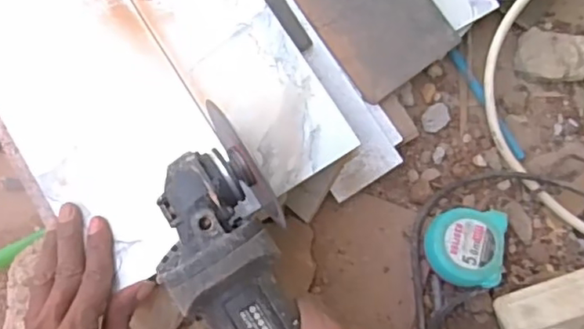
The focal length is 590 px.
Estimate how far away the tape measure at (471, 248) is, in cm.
51.7
